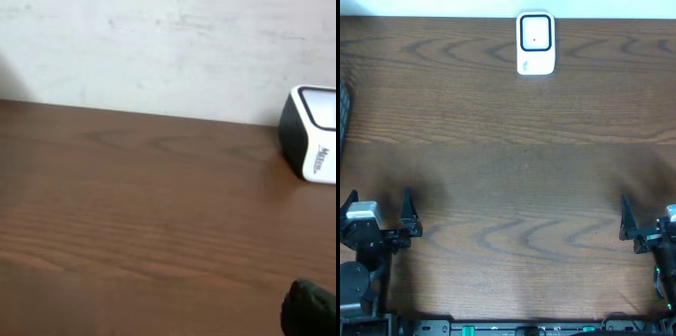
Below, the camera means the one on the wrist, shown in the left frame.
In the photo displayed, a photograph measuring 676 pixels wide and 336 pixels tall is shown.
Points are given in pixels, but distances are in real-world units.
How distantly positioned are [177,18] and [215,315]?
0.403m

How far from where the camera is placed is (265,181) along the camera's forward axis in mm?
490

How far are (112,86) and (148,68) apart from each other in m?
0.061

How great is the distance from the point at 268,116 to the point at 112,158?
0.941 ft

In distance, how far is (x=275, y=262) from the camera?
1.211 feet

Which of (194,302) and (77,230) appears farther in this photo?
(77,230)

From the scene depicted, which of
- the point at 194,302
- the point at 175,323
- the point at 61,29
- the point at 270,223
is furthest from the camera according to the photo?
the point at 61,29

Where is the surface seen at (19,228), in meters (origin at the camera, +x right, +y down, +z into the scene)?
(-0.139, 0.057, 0.340)

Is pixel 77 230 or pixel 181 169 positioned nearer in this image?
pixel 77 230

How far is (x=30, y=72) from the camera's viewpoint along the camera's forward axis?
0.559 meters

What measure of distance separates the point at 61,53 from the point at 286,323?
52.8 centimetres

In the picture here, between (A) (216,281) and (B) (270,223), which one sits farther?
(B) (270,223)

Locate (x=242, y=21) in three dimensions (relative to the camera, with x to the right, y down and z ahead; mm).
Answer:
(101, -205, 557)

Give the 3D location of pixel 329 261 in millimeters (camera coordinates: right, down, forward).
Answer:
(147, 87, 386)

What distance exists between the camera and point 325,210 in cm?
45.7

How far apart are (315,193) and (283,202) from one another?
2.03 inches

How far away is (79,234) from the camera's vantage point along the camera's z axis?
34.9cm

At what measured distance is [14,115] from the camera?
528 mm

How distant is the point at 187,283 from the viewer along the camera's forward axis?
0.326 m

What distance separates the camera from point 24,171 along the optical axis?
16.44 inches

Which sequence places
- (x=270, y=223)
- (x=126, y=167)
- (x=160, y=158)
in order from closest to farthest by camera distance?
(x=270, y=223)
(x=126, y=167)
(x=160, y=158)

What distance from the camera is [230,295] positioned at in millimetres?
325

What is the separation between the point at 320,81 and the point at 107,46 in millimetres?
322
